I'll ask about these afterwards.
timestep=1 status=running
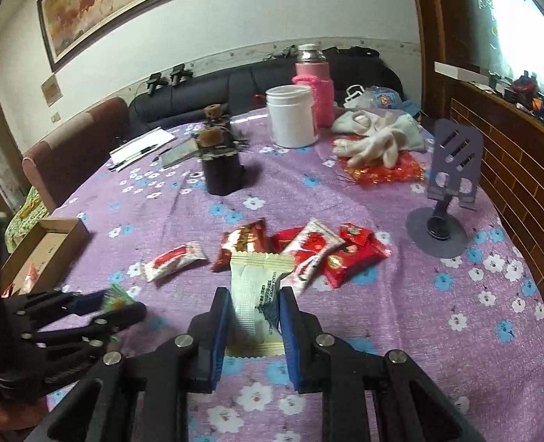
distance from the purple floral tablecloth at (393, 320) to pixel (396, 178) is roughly 19.9 centimetres
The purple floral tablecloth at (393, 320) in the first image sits 17.1 centimetres from the camera.
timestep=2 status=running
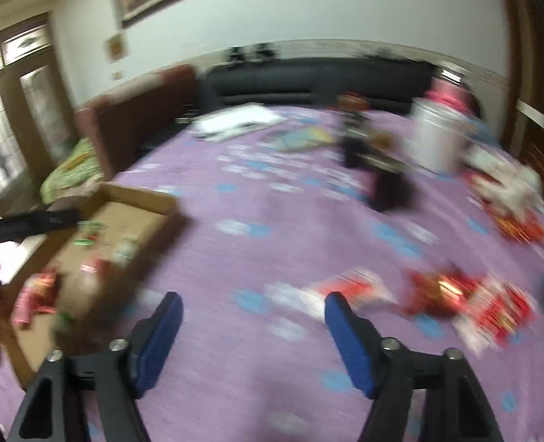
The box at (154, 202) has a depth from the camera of 31.0 centimetres.
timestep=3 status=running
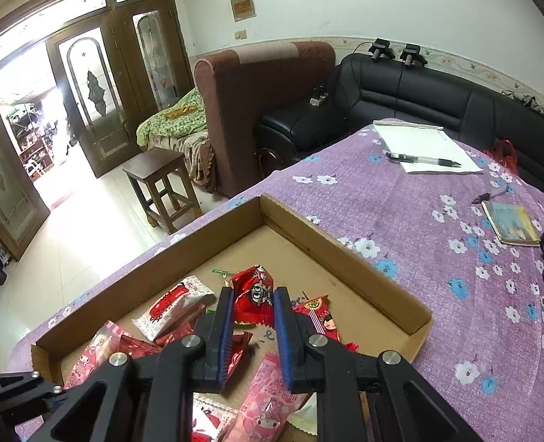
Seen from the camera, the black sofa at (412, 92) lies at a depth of 97.7 centimetres.
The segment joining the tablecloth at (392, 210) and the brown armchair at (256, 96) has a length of 110.9 centimetres.
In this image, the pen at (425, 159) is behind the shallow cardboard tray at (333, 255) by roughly 14.7 centimetres.
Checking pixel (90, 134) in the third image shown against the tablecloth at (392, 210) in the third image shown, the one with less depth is the tablecloth at (392, 210) in the third image shown.
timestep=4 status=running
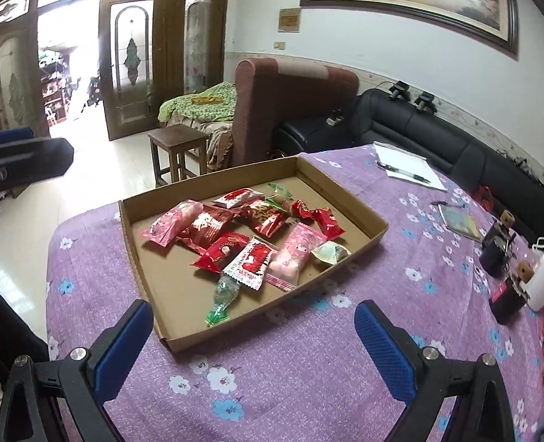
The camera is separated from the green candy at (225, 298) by 21.5 centimetres.
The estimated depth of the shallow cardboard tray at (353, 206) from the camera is 33.9 centimetres.
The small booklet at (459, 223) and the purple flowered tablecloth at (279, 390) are 47.0 centimetres apart.
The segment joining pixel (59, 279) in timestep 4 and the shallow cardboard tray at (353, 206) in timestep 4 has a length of 40.6 centimetres.
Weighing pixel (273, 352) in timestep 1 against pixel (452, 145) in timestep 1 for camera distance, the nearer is pixel (273, 352) in timestep 1.
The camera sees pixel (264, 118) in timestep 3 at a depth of 120.1 centimetres.
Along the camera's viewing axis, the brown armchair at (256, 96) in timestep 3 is 114.6 centimetres out.
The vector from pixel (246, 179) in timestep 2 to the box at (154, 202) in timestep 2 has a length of 14.2 centimetres.
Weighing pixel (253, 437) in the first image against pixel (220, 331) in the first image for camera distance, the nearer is pixel (220, 331) in the first image.
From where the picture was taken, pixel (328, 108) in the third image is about 127.7 centimetres away.
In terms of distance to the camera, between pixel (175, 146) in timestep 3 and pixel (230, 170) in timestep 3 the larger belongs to pixel (175, 146) in timestep 3.
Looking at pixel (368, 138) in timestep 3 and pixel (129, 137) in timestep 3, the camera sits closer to pixel (368, 138) in timestep 3.
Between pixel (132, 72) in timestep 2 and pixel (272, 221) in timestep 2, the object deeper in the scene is pixel (132, 72) in timestep 2.
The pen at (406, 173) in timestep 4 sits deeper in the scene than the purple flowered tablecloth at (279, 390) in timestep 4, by 35.9 centimetres.
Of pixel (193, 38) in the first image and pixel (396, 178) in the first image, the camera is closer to pixel (396, 178) in the first image.
